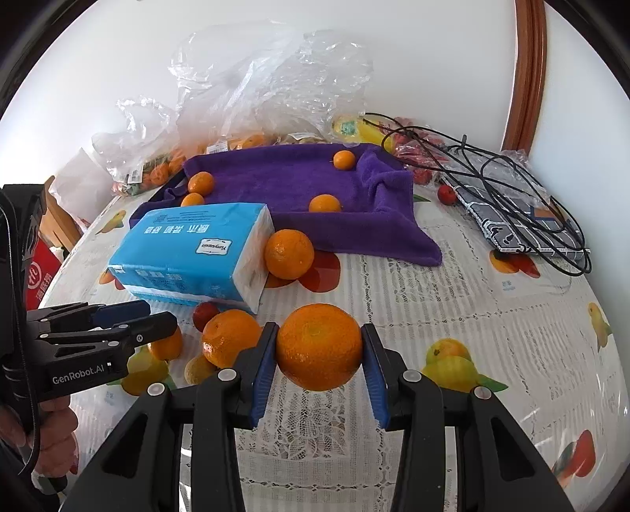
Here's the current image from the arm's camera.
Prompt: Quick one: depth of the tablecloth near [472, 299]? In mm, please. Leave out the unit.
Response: 188

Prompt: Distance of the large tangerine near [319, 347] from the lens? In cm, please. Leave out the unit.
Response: 9.7

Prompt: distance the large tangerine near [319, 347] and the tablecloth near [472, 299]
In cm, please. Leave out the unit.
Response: 16.7

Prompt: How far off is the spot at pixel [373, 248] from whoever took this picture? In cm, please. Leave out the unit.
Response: 22.8

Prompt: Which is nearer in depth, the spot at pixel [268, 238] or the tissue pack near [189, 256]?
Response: tissue pack near [189, 256]

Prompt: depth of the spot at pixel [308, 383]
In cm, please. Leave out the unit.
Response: 9.8

